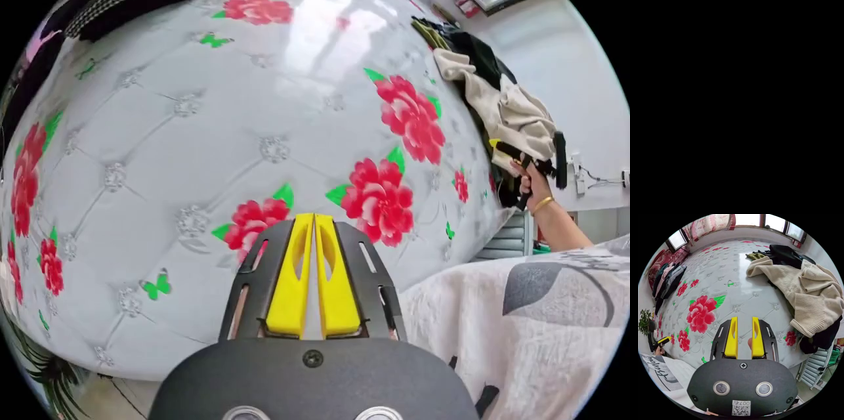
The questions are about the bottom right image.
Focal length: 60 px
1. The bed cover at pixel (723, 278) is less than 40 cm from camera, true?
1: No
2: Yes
2
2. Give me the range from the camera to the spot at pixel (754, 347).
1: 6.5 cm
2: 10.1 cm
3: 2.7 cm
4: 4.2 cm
1
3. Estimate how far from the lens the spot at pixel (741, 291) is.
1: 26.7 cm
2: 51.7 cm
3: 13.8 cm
1
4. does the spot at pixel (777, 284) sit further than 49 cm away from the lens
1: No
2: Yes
1
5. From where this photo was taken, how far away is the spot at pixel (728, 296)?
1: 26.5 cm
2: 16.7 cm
1
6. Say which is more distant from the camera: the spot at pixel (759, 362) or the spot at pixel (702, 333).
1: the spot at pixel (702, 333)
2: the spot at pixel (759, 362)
1
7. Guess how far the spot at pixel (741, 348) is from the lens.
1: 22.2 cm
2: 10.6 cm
1
